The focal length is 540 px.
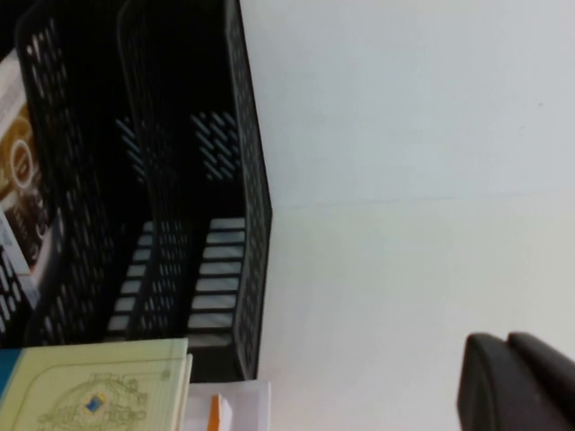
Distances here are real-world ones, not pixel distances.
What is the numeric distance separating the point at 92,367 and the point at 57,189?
20.5cm

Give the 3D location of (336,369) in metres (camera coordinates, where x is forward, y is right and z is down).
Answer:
(0.477, 0.044, 0.124)

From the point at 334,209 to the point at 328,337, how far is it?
0.579 ft

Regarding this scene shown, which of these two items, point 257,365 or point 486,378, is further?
point 257,365

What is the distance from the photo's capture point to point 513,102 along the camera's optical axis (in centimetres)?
54.5

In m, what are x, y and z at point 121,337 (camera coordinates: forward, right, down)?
(0.524, -0.157, 0.105)

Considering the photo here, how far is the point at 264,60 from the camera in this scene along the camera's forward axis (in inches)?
20.55

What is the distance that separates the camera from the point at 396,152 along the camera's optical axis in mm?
587

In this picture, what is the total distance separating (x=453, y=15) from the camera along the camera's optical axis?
1.613 ft

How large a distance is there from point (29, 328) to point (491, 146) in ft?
1.546

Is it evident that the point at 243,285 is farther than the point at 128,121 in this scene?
No

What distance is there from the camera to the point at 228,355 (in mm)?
404

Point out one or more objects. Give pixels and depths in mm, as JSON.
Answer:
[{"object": "stand", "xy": [248, 179], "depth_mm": 482}, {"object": "bare table", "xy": [404, 296], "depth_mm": 527}]

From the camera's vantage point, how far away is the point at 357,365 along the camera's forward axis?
1.566 ft

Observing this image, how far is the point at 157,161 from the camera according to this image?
0.491 metres

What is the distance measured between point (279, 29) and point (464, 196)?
0.281 m

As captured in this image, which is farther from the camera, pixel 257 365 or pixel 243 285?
pixel 257 365

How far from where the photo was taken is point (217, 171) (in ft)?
1.971
